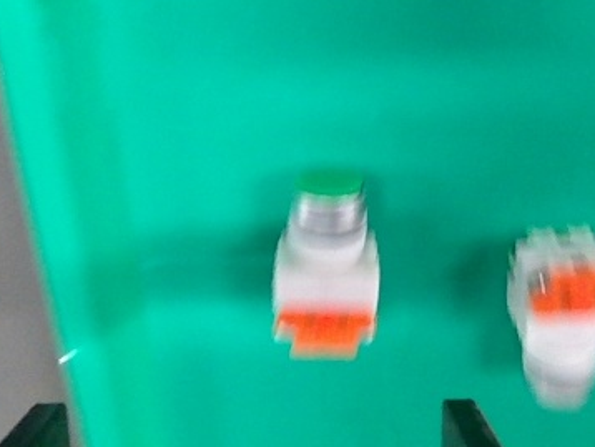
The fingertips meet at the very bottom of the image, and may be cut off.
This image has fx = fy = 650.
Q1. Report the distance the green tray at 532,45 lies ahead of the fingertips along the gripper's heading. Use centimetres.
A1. About 6.2cm, forward only.

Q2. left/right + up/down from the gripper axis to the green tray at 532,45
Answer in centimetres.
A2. Move the gripper 8.9cm right and 11.0cm up.

